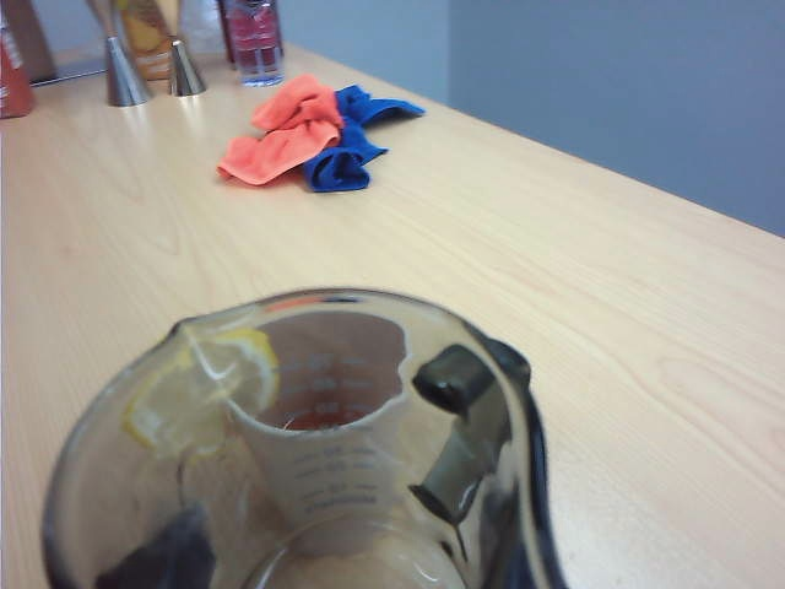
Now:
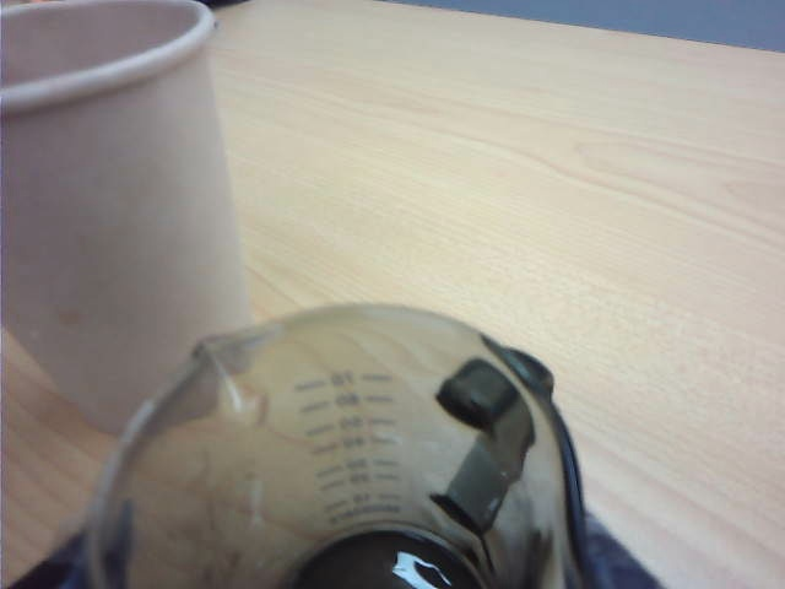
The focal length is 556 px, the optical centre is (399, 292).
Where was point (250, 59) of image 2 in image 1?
[409, 197]
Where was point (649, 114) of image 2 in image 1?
[731, 333]
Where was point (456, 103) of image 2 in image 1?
[569, 285]
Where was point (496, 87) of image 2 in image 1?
[605, 272]
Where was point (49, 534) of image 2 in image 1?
out of view
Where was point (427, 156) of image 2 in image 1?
[535, 342]
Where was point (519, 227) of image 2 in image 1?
[593, 436]
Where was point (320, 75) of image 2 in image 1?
[462, 228]
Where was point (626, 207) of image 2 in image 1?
[683, 436]
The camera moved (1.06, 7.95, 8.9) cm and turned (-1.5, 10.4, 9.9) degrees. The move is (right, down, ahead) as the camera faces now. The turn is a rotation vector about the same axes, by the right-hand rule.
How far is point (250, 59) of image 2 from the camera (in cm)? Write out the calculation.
In image 1: (409, 197)
Lens distortion: small
Corrected for the turn = (409, 197) rotated by (1.5, -10.4, -9.9) degrees = (289, 189)
Disparity in y = 189 − 59 = 130 px
Pixels from centre = 189 − 292 = -103 px
Depth = (focal length × move down − pixels from centre × move ahead) / disparity = (556 × 7.95 − (-103) × 8.9) / 130 = (4420.2 − (-916.7)) / 130 = 5336.9 / 130 = 41.1 cm
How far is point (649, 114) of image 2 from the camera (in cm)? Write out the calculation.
In image 1: (731, 333)
Lens distortion: small
Corrected for the turn = (731, 333) rotated by (1.5, -10.4, -9.9) degrees = (607, 271)
Disparity in y = 271 − 114 = 157 px
Pixels from centre = 271 − 292 = -21 px
Depth = (focal length × move down − pixels from centre × move ahead) / disparity = (556 × 7.95 − (-21) × 8.9) / 157 = (4420.2 − (-186.9)) / 157 = 4607.1 / 157 = 29.3 cm
